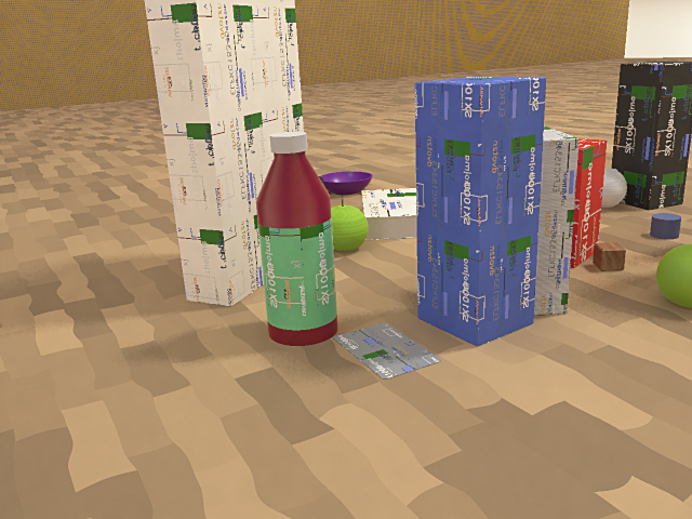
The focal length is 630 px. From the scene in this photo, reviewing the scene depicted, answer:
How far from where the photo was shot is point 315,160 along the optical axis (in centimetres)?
139.4

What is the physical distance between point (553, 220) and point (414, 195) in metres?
0.38

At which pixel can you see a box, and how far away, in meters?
(478, 202), 0.479 meters

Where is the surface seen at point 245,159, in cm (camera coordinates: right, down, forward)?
(-9.9, -9.9, 62.4)

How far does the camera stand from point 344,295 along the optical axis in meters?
0.64

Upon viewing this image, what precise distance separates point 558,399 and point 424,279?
0.530 feet

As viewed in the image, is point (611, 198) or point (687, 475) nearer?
point (687, 475)

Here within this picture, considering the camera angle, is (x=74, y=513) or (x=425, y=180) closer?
(x=74, y=513)

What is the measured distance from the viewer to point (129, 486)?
37.2 cm

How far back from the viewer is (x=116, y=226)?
0.94m

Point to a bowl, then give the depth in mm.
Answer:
(346, 186), 1034 mm

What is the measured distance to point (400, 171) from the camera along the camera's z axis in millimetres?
1230

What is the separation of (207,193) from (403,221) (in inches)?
11.63

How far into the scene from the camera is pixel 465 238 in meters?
0.50

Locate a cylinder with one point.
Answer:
[665,226]

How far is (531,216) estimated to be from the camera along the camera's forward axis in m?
0.52

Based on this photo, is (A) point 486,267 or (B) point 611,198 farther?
(B) point 611,198

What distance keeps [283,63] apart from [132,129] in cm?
165.3

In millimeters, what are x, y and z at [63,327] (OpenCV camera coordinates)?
(-269, 64, 597)

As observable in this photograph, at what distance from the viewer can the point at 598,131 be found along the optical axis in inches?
62.58
